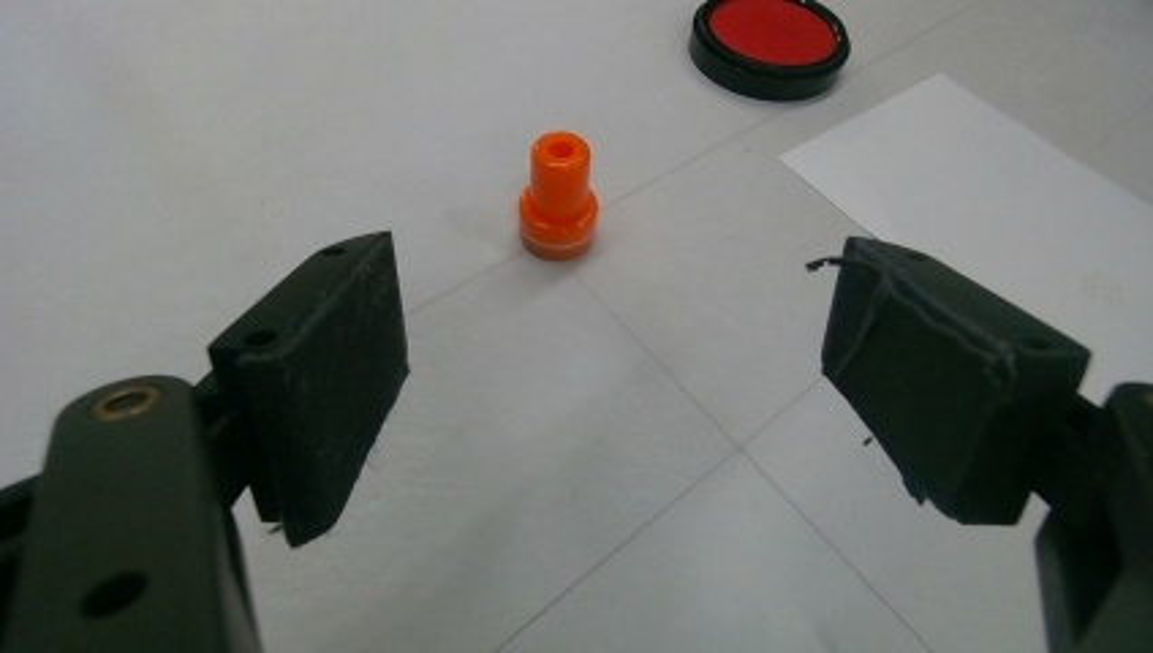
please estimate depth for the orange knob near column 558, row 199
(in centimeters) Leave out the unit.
17.9

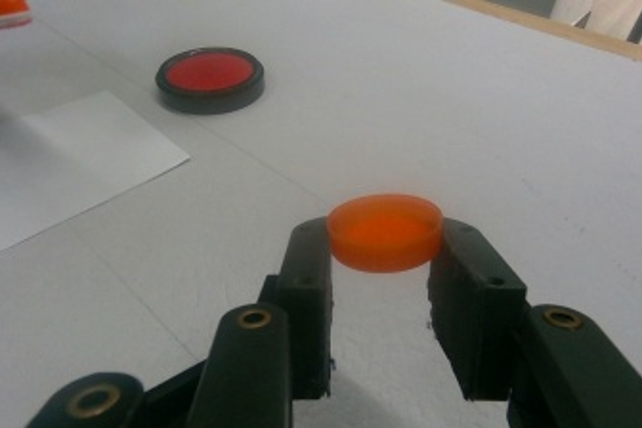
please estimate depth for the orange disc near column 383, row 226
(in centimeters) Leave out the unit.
10.4

